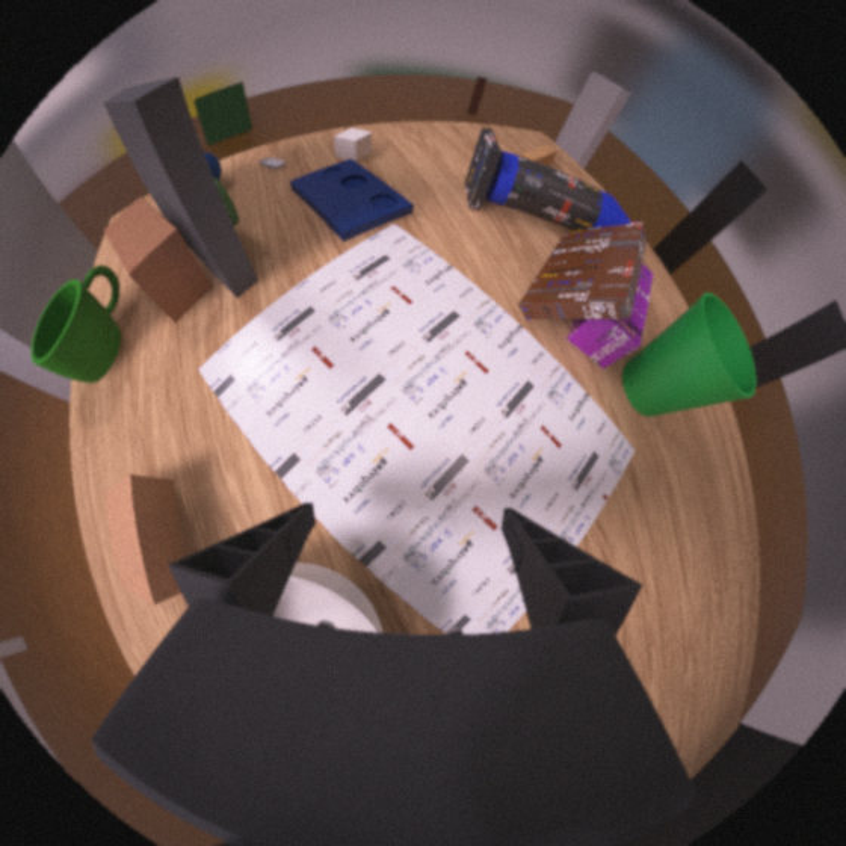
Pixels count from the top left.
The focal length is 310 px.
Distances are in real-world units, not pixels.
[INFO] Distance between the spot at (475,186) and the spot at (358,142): 15 cm
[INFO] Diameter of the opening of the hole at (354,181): 3 cm
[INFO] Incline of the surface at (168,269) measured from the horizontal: 90°
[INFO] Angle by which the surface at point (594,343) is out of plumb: 0°
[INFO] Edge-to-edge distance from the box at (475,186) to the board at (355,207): 6 cm
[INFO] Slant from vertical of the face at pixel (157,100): 1°
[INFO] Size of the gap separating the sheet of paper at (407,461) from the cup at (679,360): 3 cm
